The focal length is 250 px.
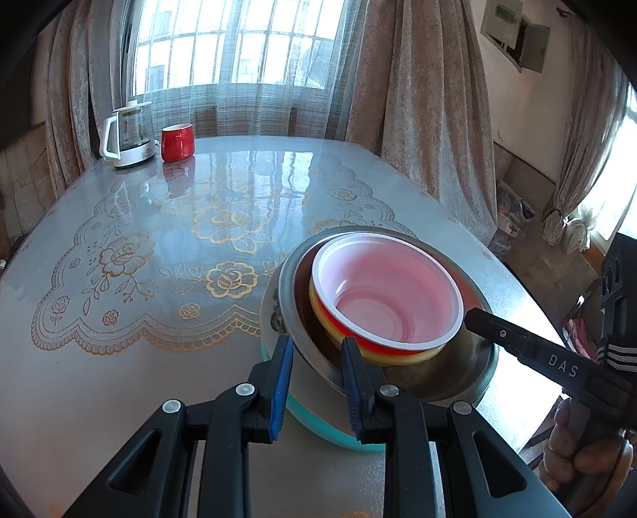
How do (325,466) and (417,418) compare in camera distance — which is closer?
(417,418)

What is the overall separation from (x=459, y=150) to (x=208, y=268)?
1235 millimetres

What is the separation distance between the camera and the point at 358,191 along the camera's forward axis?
47.7 cm

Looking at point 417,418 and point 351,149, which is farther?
point 351,149

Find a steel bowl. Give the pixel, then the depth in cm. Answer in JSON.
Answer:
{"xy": [458, 371], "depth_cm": 14.8}

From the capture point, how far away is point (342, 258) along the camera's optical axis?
19.6 cm

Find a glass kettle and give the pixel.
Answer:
[127, 136]

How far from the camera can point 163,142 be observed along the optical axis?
0.438 meters

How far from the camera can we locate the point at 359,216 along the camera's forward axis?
397 millimetres

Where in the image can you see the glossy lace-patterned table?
(159, 279)

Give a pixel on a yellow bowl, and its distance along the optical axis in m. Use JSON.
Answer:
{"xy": [398, 357], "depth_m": 0.133}

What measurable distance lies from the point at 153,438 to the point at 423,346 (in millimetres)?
137

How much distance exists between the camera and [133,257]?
24.5 cm

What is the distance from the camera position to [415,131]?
2.629 feet

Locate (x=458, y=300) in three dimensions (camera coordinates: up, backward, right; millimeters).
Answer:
(-17, -162, 107)

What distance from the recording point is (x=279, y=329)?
0.159m

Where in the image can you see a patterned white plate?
(273, 315)

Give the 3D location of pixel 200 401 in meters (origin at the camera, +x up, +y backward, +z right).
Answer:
(-0.094, -0.155, -0.089)

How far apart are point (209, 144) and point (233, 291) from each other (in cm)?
59.7

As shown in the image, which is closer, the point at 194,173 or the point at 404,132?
the point at 194,173

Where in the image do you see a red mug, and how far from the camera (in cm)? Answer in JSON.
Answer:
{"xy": [177, 142], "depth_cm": 44.1}

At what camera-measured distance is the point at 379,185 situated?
52.4 cm

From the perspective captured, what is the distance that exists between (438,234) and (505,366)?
0.887ft
